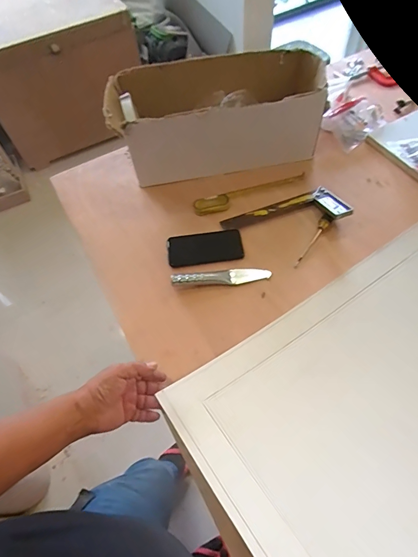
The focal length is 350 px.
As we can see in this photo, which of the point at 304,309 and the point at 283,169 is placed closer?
the point at 304,309

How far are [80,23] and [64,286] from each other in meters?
1.328

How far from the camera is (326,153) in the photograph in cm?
88.7

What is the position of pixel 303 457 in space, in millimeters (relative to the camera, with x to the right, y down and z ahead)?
(149, 281, 552)

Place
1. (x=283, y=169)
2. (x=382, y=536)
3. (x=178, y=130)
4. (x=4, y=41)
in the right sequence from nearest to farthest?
(x=382, y=536)
(x=178, y=130)
(x=283, y=169)
(x=4, y=41)

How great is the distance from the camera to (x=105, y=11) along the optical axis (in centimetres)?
177.9

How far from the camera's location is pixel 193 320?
67.5cm

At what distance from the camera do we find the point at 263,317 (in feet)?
2.191

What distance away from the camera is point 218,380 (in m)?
0.599

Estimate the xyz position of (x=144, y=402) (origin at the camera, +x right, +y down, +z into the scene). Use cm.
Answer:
(-10.7, 20.5, 57.9)

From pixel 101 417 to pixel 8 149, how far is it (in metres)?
2.127

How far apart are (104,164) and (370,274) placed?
70.2 centimetres

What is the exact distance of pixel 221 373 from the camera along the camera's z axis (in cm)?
60.6

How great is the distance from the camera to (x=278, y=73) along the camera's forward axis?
0.880 metres

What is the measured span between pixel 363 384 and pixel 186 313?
336 mm

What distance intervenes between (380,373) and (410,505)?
0.190 m

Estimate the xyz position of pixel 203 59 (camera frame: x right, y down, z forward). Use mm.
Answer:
(-13, -524, 842)

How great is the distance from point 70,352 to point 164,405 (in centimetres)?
108.1

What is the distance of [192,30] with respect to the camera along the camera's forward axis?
2225mm

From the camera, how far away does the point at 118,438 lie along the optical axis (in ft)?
4.288

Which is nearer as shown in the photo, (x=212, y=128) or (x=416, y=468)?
(x=416, y=468)

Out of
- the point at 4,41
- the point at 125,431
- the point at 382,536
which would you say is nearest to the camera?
the point at 382,536

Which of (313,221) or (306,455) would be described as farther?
(313,221)
